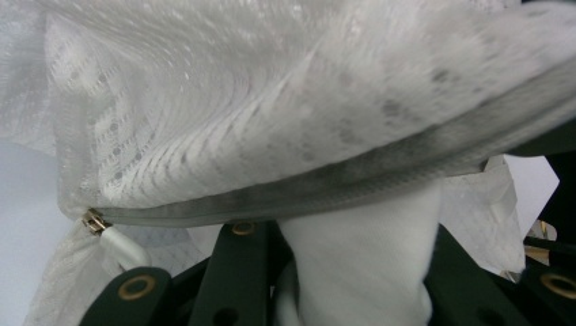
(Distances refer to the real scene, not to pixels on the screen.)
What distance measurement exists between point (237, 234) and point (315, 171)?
2.9 cm

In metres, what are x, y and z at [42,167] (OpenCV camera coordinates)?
(-0.122, 0.002, 0.146)

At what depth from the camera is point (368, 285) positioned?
0.201ft

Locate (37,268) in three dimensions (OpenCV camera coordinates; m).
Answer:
(-0.116, 0.049, 0.135)

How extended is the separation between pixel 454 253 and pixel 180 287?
0.208 feet

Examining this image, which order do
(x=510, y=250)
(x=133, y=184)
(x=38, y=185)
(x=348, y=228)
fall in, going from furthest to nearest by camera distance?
(x=510, y=250), (x=38, y=185), (x=133, y=184), (x=348, y=228)

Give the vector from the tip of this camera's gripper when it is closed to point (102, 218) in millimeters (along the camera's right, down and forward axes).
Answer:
(-86, 15, 6)

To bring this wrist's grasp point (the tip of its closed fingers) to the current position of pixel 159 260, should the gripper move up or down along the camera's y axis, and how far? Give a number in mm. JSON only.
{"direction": "down", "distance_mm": 44}

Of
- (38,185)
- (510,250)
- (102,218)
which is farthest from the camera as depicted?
(510,250)

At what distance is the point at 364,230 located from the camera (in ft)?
0.199

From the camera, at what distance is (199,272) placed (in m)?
0.074

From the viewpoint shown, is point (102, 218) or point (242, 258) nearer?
point (242, 258)

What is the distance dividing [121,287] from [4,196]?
0.128 metres

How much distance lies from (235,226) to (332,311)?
33 millimetres

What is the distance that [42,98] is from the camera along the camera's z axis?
0.136m

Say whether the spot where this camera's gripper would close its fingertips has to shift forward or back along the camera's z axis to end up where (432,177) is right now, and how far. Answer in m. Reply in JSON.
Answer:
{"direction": "back", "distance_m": 0.056}

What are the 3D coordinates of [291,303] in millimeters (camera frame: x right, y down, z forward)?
(1, 34, 70)

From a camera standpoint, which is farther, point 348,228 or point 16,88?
point 16,88

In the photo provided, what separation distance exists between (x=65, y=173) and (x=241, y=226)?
101 mm

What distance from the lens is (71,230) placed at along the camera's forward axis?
0.446 ft

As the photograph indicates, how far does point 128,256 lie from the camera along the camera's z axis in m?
0.123

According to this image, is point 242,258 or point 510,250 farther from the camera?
point 510,250

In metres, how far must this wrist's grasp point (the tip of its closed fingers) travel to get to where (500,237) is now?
0.242

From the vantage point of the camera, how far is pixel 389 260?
60 millimetres

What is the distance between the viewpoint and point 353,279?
0.063 metres

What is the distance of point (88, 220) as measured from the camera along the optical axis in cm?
12.5
